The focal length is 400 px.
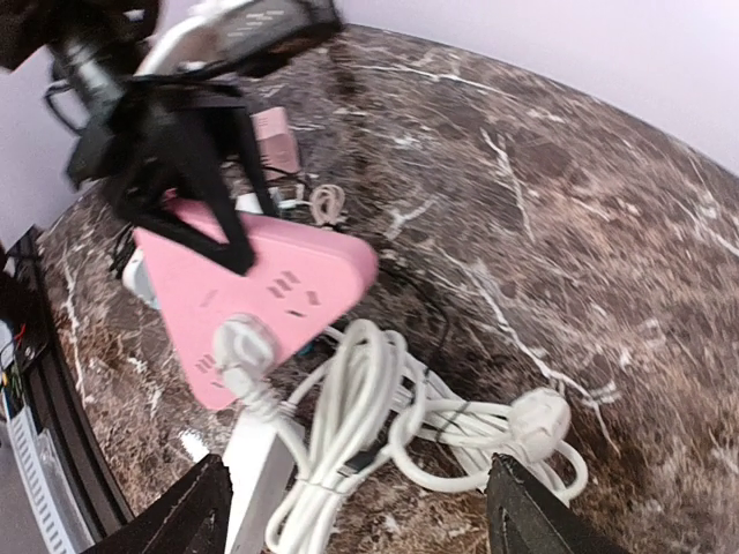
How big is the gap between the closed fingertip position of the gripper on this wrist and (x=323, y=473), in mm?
115

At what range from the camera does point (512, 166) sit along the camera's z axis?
388 millimetres

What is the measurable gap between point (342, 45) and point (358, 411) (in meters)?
0.640

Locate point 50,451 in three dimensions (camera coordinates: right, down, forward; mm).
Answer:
(-326, 184, 301)

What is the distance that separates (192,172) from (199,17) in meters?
0.073

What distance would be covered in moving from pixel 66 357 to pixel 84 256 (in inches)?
5.98

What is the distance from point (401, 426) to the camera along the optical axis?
204 millimetres

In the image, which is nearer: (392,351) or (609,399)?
(392,351)

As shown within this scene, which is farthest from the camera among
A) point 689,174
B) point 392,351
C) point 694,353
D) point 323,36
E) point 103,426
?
point 689,174

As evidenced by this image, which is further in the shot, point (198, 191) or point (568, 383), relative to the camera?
point (568, 383)

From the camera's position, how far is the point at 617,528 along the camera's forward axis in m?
0.197

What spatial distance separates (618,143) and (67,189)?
2.765 ft

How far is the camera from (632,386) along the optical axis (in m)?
0.248

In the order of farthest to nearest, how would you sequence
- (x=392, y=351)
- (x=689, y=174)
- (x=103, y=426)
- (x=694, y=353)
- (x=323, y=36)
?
(x=689, y=174) → (x=103, y=426) → (x=694, y=353) → (x=392, y=351) → (x=323, y=36)

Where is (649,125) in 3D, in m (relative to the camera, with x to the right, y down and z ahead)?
(0.381, -0.200, 0.395)

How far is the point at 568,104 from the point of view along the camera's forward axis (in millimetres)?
431

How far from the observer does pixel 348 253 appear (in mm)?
178

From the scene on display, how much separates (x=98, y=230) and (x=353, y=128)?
381mm

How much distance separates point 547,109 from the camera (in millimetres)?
432

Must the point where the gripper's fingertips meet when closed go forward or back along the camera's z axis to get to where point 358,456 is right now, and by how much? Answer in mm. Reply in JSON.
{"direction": "forward", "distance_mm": 104}

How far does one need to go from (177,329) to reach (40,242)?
508 millimetres

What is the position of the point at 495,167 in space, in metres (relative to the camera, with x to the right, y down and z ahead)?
(0.145, -0.116, 0.390)

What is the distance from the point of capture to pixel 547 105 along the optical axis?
436mm

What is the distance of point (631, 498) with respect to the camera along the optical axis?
0.205 metres

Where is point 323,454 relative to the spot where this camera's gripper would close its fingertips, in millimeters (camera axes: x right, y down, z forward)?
(-19, 45, 108)

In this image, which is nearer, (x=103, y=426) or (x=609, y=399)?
(x=609, y=399)

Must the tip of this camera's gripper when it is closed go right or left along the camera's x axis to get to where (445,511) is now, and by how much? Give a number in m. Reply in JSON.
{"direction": "right", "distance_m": 0.059}
